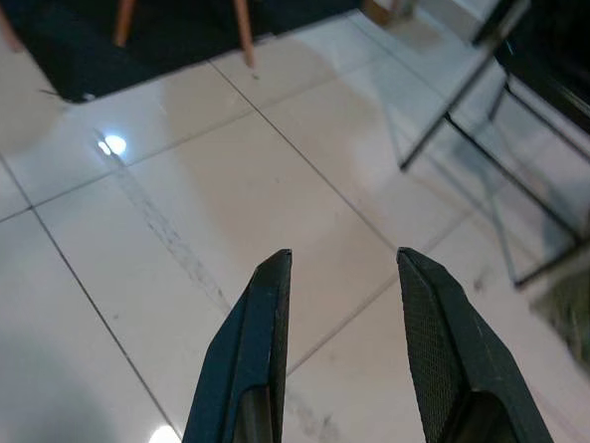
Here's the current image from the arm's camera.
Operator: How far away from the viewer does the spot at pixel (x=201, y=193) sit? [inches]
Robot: The depth is 34.6 in.
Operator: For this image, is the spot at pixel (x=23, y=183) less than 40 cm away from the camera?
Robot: no
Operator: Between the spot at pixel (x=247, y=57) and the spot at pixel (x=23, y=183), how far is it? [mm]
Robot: They're about 630 mm apart.
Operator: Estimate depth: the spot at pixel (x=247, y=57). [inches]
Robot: I'd say 43.6 in.
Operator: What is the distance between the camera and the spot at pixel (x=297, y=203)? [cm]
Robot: Roughly 91.3 cm.
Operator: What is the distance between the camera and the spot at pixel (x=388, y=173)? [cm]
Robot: Approximately 100.9 cm.
